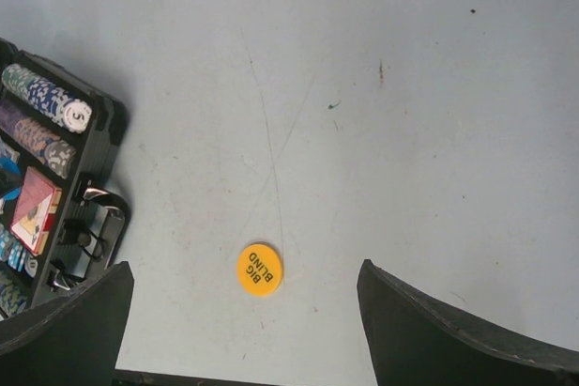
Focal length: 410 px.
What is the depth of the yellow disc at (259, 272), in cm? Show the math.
Real size: about 5.0 cm
Opposite edges: (259, 243), (259, 295)
Size in the image = 295 - 243 = 52 px
Depth = focal length * real size / size in the image = 410 * 5.0 / 52 = 39.4 cm
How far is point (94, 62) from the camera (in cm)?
53.6
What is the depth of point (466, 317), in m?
0.093
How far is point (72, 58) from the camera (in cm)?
56.0
